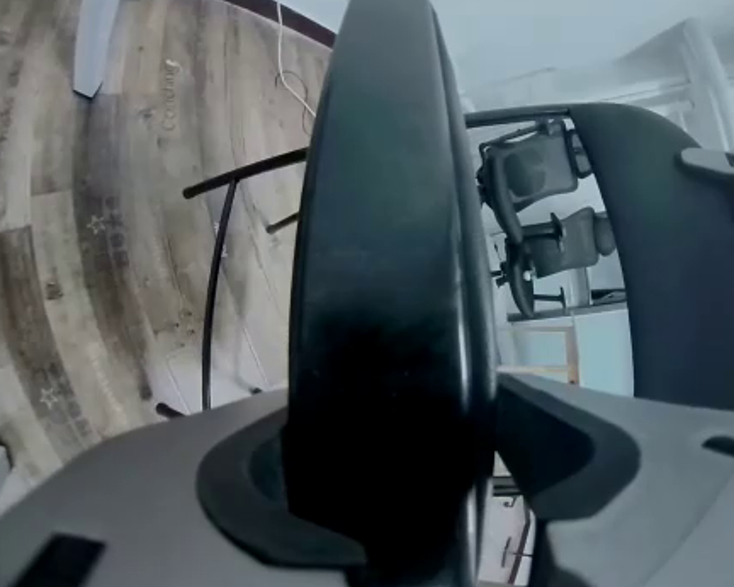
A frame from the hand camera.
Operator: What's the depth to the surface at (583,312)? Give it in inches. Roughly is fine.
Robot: Roughly 77 inches.
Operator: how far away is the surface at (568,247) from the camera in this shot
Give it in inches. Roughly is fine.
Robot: 61 inches or so.
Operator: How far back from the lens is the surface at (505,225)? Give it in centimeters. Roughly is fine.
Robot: Its depth is about 116 centimeters.
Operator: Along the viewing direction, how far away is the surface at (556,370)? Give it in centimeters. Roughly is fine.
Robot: Roughly 143 centimeters from the viewpoint.
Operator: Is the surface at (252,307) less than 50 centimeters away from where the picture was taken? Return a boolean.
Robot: False
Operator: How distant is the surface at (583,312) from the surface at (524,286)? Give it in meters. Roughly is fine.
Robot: Straight line: 1.18 meters.
